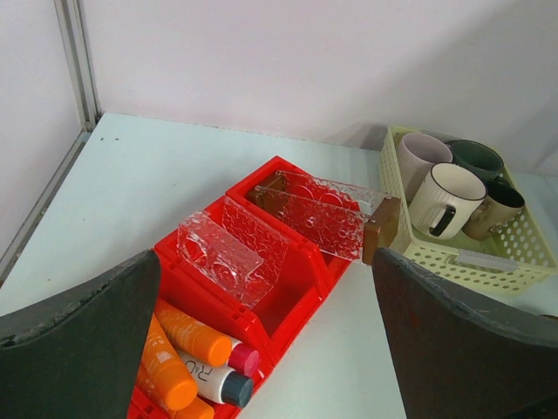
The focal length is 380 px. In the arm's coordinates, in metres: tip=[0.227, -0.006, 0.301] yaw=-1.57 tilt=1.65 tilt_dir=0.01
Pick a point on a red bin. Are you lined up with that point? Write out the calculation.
Red bin: at (306, 288)
Spot straight below the gripper: below the picture
Error right in the picture ≈ 0.088 m
Error up in the picture ≈ 0.168 m
Picture right, in the arm's axes = (cos(yaw), sin(yaw)) = (cos(-1.57), sin(-1.57)) = (0.001, -1.000)
Picture up, in the arm's axes = (-sin(yaw), cos(yaw)) = (1.000, 0.001)
Move = error right × picture right + error up × picture up = 0.088 × (0.001, -1.000) + 0.168 × (1.000, 0.001) = (0.168, -0.088) m
Goal = tip + move = (0.227, -0.006) + (0.168, -0.088) = (0.395, -0.094) m
Length of the move = √(0.168² + (-0.088)²) = 0.190 m
Lined up (within 0.02 m)? 0.190 ≥ 0.02, so no
